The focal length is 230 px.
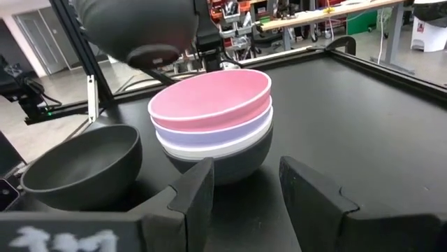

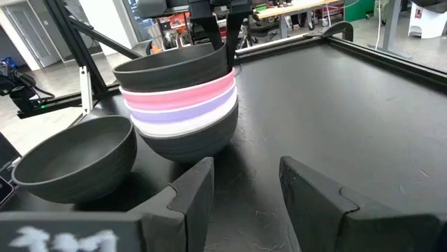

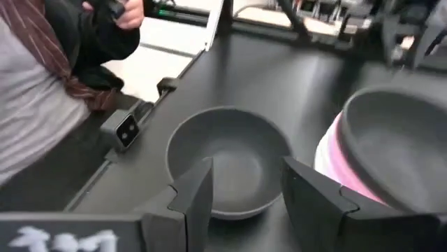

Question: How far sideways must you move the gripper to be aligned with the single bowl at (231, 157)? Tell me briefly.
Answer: Estimate: 0.1 inches left.

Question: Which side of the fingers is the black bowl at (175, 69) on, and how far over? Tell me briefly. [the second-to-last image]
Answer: 2.4 inches left.

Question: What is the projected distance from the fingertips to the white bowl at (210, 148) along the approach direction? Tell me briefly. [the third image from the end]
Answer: Approximately 4.6 inches.

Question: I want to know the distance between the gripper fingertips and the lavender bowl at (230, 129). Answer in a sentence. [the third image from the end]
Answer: The gap is 4.7 inches.

